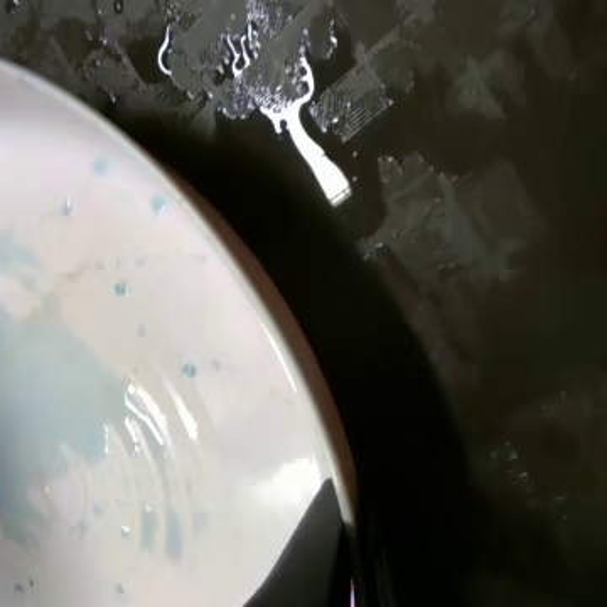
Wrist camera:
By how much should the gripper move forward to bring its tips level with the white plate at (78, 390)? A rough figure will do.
Projected onto the approach axis, the distance from the fingertips to the white plate at (78, 390) comes to 3 cm.
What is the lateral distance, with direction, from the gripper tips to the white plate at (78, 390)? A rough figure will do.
Measured sideways from the fingers, the position of the white plate at (78, 390) is 6 cm left.
